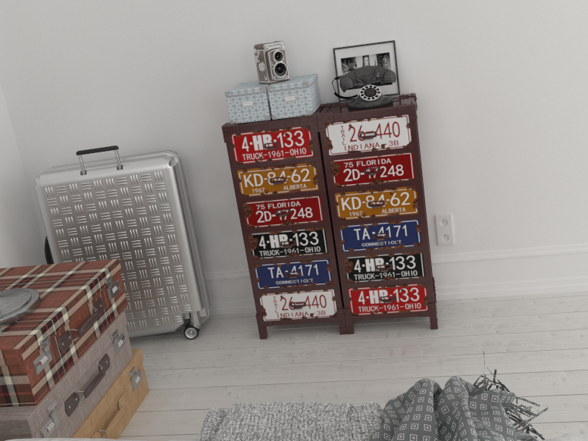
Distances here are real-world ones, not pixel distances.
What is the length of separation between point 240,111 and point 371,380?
1.13 meters

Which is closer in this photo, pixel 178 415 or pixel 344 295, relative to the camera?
pixel 178 415

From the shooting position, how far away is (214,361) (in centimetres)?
279

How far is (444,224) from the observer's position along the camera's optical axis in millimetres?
2896

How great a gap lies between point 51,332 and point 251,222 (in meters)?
0.95

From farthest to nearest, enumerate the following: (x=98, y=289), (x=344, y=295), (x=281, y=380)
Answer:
(x=344, y=295) > (x=281, y=380) > (x=98, y=289)

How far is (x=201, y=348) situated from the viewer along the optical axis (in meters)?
2.92

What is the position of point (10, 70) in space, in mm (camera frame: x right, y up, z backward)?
(-1257, 666, -3011)

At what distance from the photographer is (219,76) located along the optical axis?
286 centimetres

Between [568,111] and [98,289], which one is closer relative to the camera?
[98,289]

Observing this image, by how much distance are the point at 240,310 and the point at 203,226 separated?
43 centimetres

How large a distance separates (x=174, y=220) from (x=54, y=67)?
88cm

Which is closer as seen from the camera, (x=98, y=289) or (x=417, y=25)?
(x=98, y=289)

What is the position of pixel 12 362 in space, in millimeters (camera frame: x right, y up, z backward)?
(-777, -392, -1905)

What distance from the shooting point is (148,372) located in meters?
2.79

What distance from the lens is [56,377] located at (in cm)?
205

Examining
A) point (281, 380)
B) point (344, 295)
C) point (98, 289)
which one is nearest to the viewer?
point (98, 289)

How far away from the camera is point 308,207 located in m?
2.68

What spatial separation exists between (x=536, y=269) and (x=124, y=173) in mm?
1792

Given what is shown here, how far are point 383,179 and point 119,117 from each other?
1.23 metres

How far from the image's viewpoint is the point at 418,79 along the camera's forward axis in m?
2.71

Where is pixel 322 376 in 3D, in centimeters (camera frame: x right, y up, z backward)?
(11, -59, -255)

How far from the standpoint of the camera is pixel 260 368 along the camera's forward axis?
268cm
